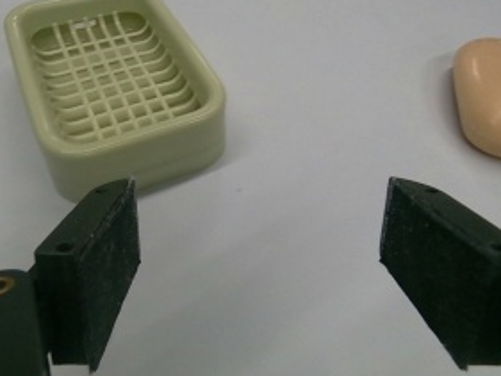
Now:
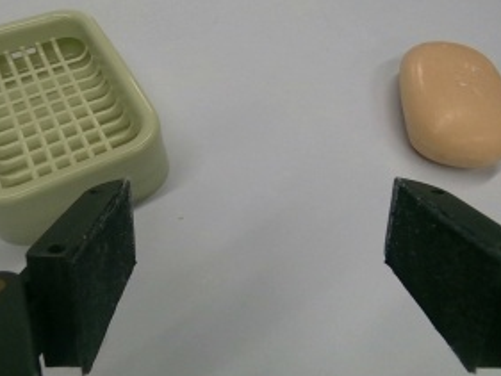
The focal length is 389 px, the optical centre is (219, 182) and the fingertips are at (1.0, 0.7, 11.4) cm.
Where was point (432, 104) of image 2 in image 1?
[488, 97]
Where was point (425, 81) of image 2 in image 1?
[481, 74]
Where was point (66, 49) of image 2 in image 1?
[126, 23]
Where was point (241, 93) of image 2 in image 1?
[295, 77]
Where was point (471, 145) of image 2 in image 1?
out of view
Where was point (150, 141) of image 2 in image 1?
[214, 112]
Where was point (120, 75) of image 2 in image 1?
[184, 49]
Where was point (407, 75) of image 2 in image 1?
[462, 69]
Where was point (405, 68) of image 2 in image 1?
[460, 62]
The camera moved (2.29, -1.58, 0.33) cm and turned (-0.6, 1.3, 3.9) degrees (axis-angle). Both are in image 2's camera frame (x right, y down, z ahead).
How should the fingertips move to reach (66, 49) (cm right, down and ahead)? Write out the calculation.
In image 1: (126, 23)
Lens distortion: small
With the camera's turn undone = (126, 23) rotated by (0.6, -1.3, -3.9) degrees = (105, 24)
Parallax in x = 105 - 66 = 39 px
Pixels from centre = 105 - 219 = -114 px
Depth = (focal length × move right - pixels from centre × move ahead) / parallax = (389 × 2.29 - (-114) × 0.33) / 39 = (890.81 - (-37.62)) / 39 = 928.43 / 39 = 23.8 cm
Right of the camera = (x - centre x) × depth / focal length = (66 - 219) × 23.8 / 389 = -9.4 cm
Down from the camera = (y - centre y) × depth / focal length = (49 - 182) × 23.8 / 389 = -8.1 cm
From the fingertips = (right, down, depth) - fingertips = (-9.4, -8.1, 23.8) - (1.0, 0.7, 11.4) = (-10.4, -8.8, 12.4) cm
Is that point where the fingertips would close? no
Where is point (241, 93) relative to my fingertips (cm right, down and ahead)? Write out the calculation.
In image 1: (295, 77)
Lens distortion: small
With the camera's turn undone = (295, 77) rotated by (0.6, -1.3, -3.9) degrees = (279, 68)
Parallax in x = 279 - 241 = 38 px
Pixels from centre = 279 - 219 = 60 px
Depth = (focal length × move right - pixels from centre × move ahead) / parallax = (389 × 2.29 - 60 × 0.33) / 38 = (890.81 - 19.8) / 38 = 871.01 / 38 = 22.9 cm
Right of the camera = (x - centre x) × depth / focal length = (241 - 219) × 22.9 / 389 = 1.3 cm
Down from the camera = (y - centre y) × depth / focal length = (93 - 182) × 22.9 / 389 = -5.2 cm
From the fingertips = (right, down, depth) - fingertips = (1.3, -5.2, 22.9) - (1.0, 0.7, 11.4) = (0.3, -5.9, 11.5) cm
Is that point where the fingertips would close? no
